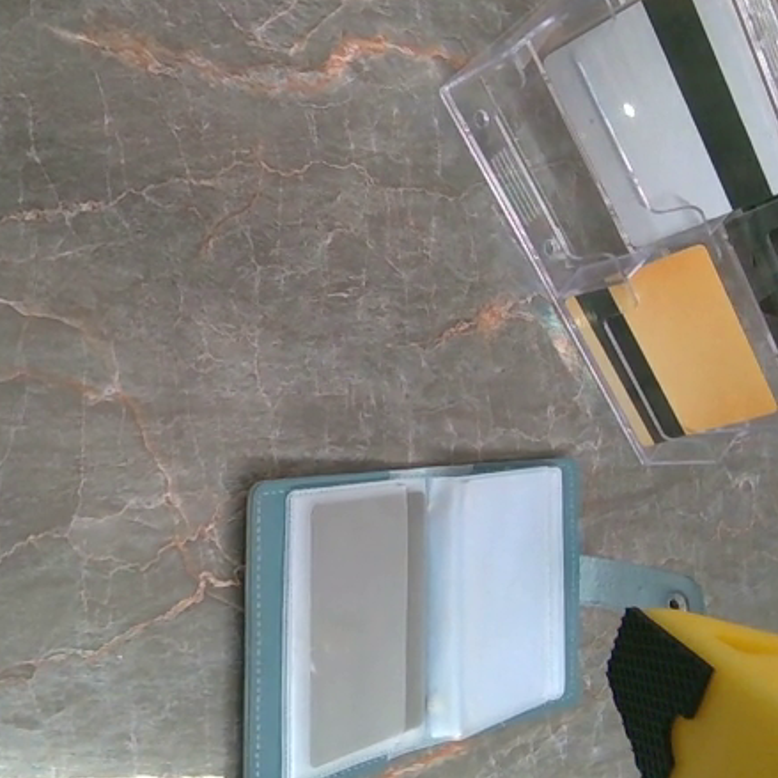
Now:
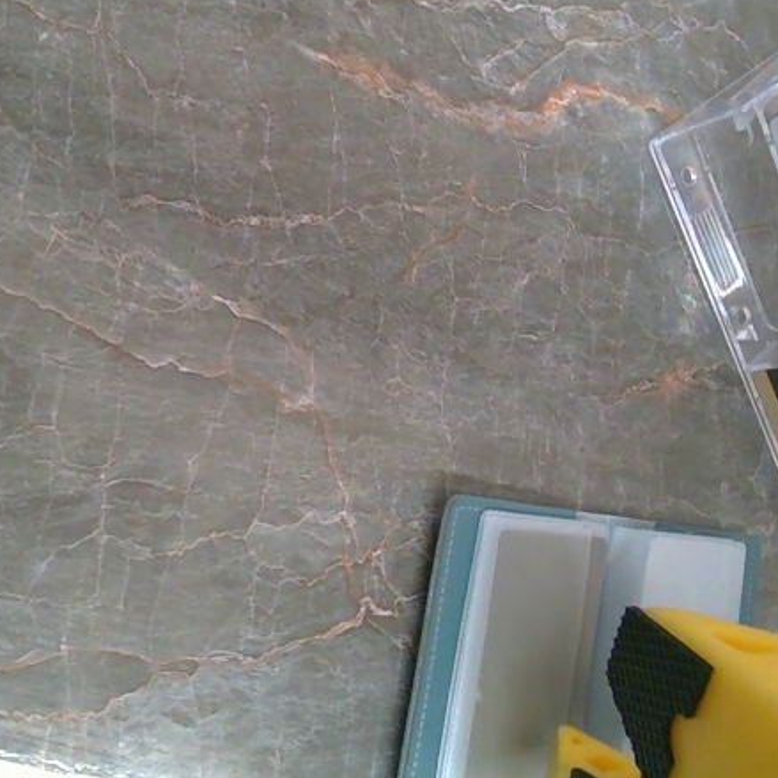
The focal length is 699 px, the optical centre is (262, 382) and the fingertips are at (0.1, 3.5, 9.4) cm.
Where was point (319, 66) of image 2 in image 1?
[79, 47]
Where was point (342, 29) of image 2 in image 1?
[99, 6]
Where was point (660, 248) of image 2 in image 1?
[462, 192]
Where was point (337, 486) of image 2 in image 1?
[158, 469]
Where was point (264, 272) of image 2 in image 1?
[48, 266]
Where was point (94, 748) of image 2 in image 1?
out of view
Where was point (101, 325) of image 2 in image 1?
out of view
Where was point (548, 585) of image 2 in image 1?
[370, 546]
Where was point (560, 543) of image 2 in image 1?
[376, 505]
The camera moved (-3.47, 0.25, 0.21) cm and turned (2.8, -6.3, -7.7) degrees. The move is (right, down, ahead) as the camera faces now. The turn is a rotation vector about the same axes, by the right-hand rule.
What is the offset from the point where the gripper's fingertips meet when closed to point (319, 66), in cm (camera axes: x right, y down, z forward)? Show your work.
Match in image 1: (79, 47)
Lens distortion: small
Without the rotation = (79, 47) rotated by (-2.8, 6.3, 7.7) degrees = (204, 78)
Parallax in x = 204 − 319 = -115 px
Pixels from centre = 204 − 262 = -58 px
Depth = (focal length × move right − pixels from centre × move ahead) / parallax = (699 × (-3.47) − (-58) × 0.21) / (-115) = (-2425.53 − (-12.18)) / (-115) = -2413.35 / (-115) = 21.0 cm
Right of the camera = (x − centre x) × depth / focal length = (319 − 262) × 21.0 / 699 = 1.7 cm
Down from the camera = (y − centre y) × depth / focal length = (66 − 382) × 21.0 / 699 = -9.5 cm
Offset = (right, down, depth) − fingertips = (1.7, -9.5, 21.0) − (0.1, 3.5, 9.4) = (1.6, -13.0, 11.6) cm
Is that point where the fingertips would close? no
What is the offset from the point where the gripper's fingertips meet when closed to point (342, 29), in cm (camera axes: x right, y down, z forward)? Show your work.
Match in image 1: (99, 6)
Lens distortion: small
Without the rotation = (99, 6) rotated by (-2.8, 6.3, 7.7) degrees = (228, 42)
Parallax in x = 228 − 342 = -114 px
Pixels from centre = 228 − 262 = -34 px
Depth = (focal length × move right − pixels from centre × move ahead) / parallax = (699 × (-3.47) − (-34) × 0.21) / (-114) = (-2425.53 − (-7.14)) / (-114) = -2418.39 / (-114) = 21.2 cm
Right of the camera = (x − centre x) × depth / focal length = (342 − 262) × 21.2 / 699 = 2.4 cm
Down from the camera = (y − centre y) × depth / focal length = (29 − 382) × 21.2 / 699 = -10.7 cm
Offset = (right, down, depth) − fingertips = (2.4, -10.7, 21.2) − (0.1, 3.5, 9.4) = (2.3, -14.2, 11.8) cm
Is that point where the fingertips would close? no
